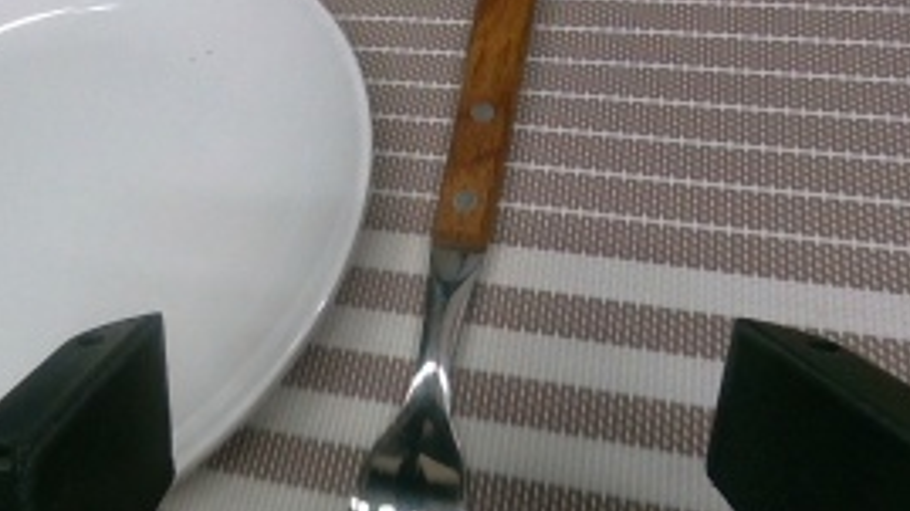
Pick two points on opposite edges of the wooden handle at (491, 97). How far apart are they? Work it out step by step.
True span ~ 1.4 cm
Endpoints: (462, 92), (515, 102)
Span in pixels = sqrt((515 - 462)**2 + (102 - 92)**2) = 54 px
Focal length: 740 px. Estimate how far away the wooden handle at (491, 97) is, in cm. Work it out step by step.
Depth = focal length * true span / span in pixels = 740 * 1.4 / 54 = 19.2 cm
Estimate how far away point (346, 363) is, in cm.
17.2
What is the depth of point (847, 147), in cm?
17.9
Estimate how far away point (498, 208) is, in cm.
18.6
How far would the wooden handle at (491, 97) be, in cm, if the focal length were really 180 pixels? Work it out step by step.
Depth = focal length * true span / span in pixels = 180 * 1.4 / 54 = 4.7 cm
